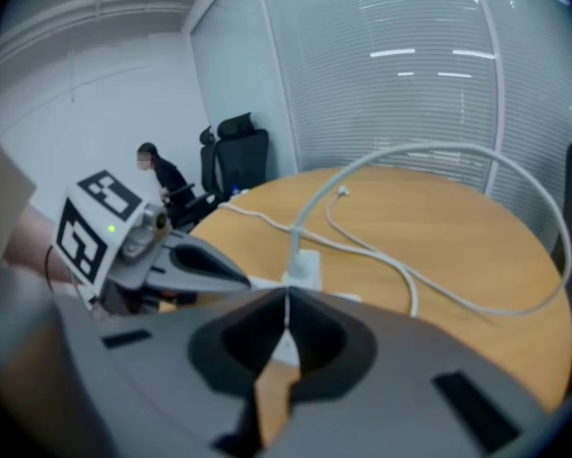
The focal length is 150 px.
> quick check: the spot at pixel <174, 176> or the spot at pixel <154, 260> closer to cam? Reply in plain English.
Of the spot at pixel <174, 176> and the spot at pixel <154, 260>, the shallower in depth is the spot at pixel <154, 260>.
> How far away does the spot at pixel <268, 175> sit from the point where this was shot? Reply in plain English.
The distance from the camera to the spot at pixel <268, 175> is 50 inches.
> Tell me by how much the spot at pixel <208, 85> is farther from the camera than the spot at pixel <333, 122>. Reply in plain English.
The extra depth of the spot at pixel <208, 85> over the spot at pixel <333, 122> is 14 inches.
